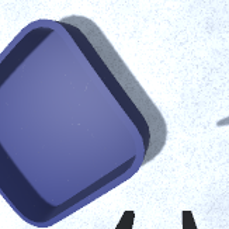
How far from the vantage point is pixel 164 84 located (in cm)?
26.3

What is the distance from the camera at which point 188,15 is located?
24.0 centimetres

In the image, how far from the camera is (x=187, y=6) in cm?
23.8

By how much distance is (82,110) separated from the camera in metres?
0.291

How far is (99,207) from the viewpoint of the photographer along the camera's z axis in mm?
322

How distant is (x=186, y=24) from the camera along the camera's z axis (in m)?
0.243

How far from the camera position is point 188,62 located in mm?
251

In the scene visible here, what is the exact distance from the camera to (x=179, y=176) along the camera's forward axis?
282 millimetres
